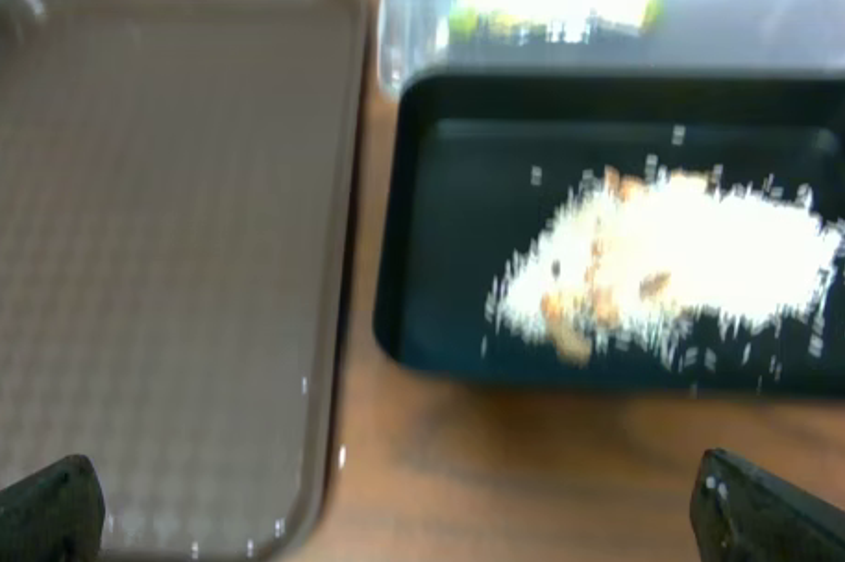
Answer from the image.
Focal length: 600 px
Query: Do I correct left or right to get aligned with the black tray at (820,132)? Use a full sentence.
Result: With respect to the fingers, the black tray at (820,132) is located on the right.
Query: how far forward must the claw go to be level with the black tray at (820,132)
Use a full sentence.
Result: Along the gripper's pointing direction, the black tray at (820,132) lies ahead of the fingertips by 284 millimetres.
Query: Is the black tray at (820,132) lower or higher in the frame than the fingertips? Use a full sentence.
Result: The black tray at (820,132) is higher in the frame.
